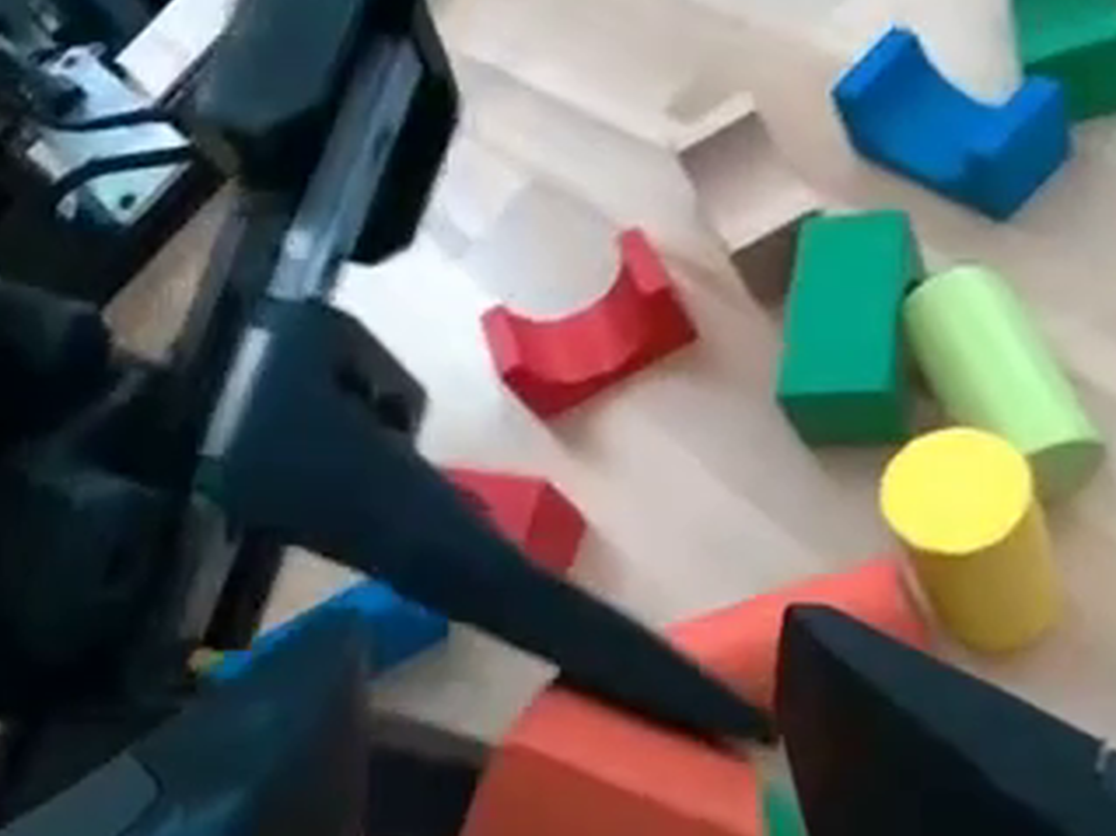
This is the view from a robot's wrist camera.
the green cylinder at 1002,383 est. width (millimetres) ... 29
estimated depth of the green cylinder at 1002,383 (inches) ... 11
